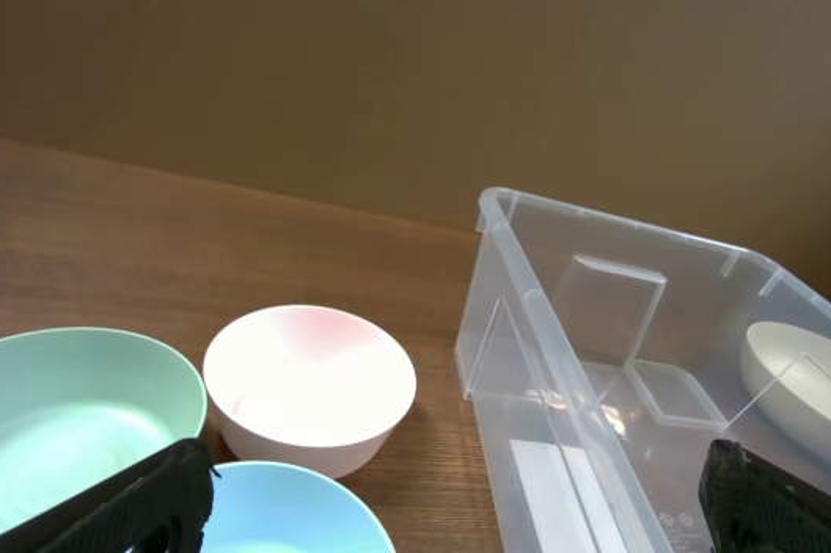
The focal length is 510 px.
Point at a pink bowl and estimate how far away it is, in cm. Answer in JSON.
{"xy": [310, 377], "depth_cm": 34.3}
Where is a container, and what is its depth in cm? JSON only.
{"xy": [649, 344], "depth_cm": 48.2}
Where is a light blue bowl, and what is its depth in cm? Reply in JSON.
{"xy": [289, 519], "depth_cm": 23.9}
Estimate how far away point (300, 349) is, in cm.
34.1
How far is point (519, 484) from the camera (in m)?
0.280
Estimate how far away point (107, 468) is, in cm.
25.7
